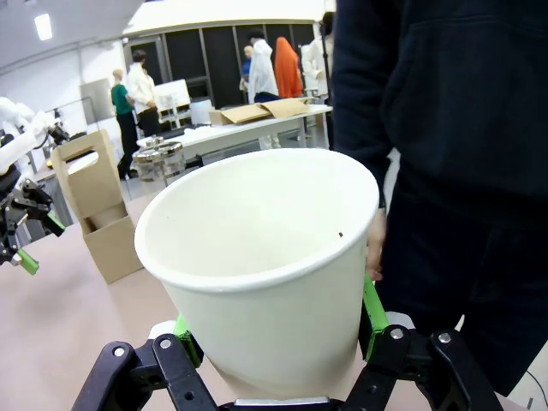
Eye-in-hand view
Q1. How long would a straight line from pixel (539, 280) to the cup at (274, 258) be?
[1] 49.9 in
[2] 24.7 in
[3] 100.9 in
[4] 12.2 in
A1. [4] 12.2 in

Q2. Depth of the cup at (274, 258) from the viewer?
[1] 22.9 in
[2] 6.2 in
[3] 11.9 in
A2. [2] 6.2 in

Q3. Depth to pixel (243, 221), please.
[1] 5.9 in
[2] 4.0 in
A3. [1] 5.9 in

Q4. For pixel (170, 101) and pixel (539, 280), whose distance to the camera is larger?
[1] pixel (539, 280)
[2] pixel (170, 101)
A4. [2] pixel (170, 101)

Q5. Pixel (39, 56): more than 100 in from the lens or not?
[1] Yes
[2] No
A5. [1] Yes

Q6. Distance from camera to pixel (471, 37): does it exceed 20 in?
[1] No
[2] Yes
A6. [1] No

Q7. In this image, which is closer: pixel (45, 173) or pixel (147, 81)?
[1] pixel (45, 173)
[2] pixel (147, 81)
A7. [1] pixel (45, 173)

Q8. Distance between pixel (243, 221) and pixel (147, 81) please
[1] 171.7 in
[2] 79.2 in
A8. [1] 171.7 in

